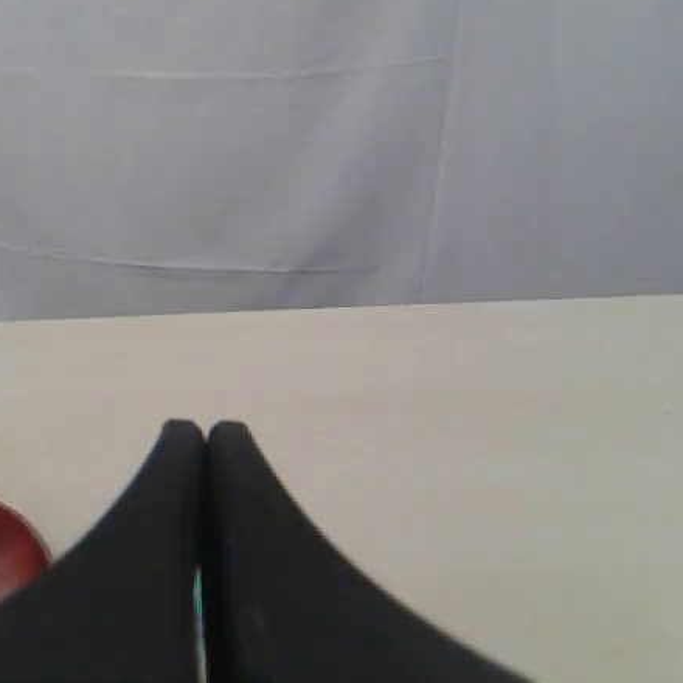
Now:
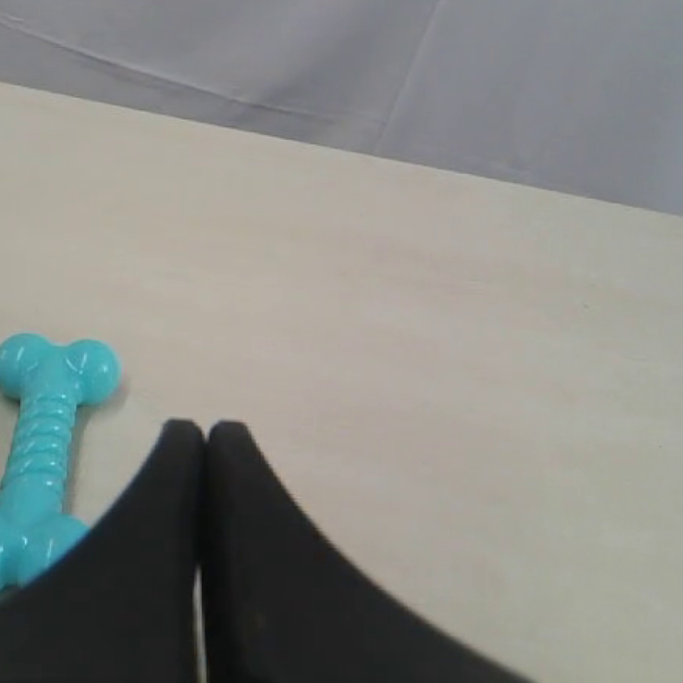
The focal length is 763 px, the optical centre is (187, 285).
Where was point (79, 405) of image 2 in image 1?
hidden
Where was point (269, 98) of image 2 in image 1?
[307, 264]
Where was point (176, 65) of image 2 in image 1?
[213, 256]
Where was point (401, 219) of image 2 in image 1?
[455, 362]
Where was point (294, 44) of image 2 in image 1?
[317, 211]
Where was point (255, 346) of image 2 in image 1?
[335, 532]
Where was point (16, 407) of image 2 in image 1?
hidden
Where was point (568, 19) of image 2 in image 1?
[570, 128]
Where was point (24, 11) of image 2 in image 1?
[68, 243]
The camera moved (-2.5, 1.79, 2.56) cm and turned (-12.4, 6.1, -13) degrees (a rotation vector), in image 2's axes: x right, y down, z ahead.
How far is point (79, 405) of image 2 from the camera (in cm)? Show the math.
Same point in image 1: hidden, so can't triangulate
Depth ≈ 37.6 cm
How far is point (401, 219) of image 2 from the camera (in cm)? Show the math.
Same point in image 1: (455, 362)
Lens distortion: small
Corrected for the turn = (455, 362) rotated by (12.4, -6.1, 13) degrees = (361, 245)
Disparity in x = 361 - 401 = -40 px
Pixels from centre = 361 - 187 = 174 px
Depth = (focal length · move right - pixels from centre · move ahead) / disparity = (763 · (-2.5) - 174 · 2.56) / (-40) = (-1907.5 - 445.44) / (-40) = -2352.94 / (-40) = 58.8 cm
